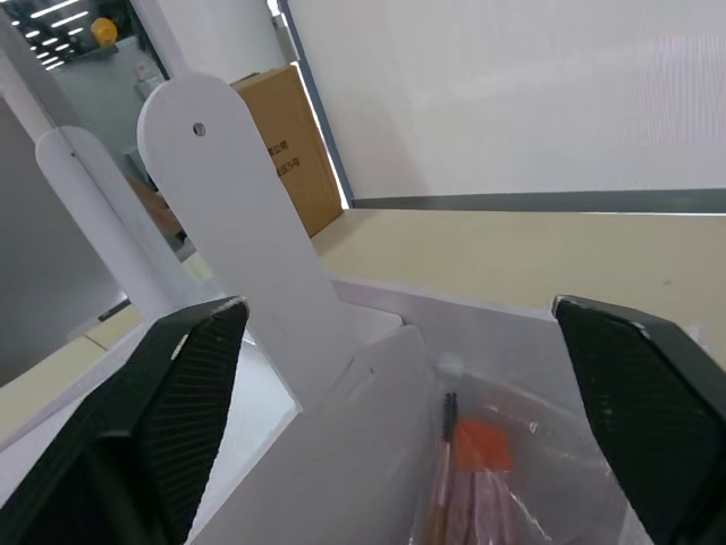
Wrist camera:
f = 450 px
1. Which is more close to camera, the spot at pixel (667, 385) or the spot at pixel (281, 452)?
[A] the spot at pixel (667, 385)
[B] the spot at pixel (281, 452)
A
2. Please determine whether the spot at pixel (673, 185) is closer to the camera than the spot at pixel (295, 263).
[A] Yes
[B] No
B
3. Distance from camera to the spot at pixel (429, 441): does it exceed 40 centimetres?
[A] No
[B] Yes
A
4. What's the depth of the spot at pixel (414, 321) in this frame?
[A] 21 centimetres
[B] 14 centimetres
A
